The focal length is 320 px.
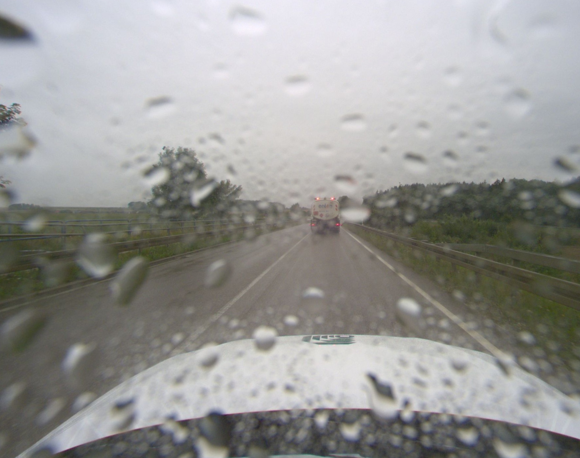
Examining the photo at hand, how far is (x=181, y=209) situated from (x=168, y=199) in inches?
52.3

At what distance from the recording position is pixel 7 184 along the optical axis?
13743mm

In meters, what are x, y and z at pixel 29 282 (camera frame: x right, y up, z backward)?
(-5.07, -1.03, -7.02)

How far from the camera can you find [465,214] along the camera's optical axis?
820 inches

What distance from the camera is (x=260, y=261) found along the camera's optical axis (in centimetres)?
1126

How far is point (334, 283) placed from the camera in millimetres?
7112

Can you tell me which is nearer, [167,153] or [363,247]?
[363,247]

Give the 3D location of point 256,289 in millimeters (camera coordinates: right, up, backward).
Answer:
(-654, -1239, -6943)

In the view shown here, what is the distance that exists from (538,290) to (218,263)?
863 cm

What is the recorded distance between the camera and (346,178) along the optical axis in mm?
25942

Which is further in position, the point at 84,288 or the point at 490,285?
the point at 84,288

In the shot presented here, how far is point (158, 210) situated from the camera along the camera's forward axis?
92.9 ft

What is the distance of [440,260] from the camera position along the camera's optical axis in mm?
9034

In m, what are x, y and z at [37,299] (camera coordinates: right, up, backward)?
(-4.96, -1.36, -7.08)

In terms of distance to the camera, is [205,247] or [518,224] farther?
[518,224]

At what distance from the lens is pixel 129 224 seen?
57.0ft

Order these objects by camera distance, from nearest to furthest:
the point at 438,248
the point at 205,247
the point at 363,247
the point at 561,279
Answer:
the point at 561,279, the point at 438,248, the point at 363,247, the point at 205,247

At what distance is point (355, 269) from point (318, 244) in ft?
57.9

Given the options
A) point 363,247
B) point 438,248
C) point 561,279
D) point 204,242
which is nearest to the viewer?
point 561,279

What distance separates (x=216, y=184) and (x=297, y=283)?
32.6 meters

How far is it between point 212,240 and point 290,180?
10.6 m

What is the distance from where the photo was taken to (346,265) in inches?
384

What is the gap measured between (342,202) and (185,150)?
46.7 ft
